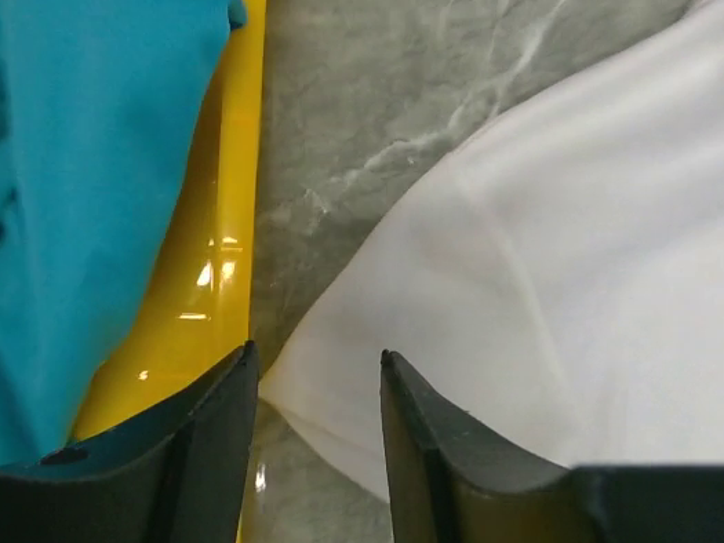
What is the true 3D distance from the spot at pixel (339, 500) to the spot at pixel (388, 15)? 21.8 cm
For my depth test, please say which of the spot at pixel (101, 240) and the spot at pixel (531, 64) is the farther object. the spot at pixel (531, 64)
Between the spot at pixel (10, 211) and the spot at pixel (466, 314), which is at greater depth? the spot at pixel (466, 314)
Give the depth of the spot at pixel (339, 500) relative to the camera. 24.1 cm
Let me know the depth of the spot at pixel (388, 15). 24.1 cm
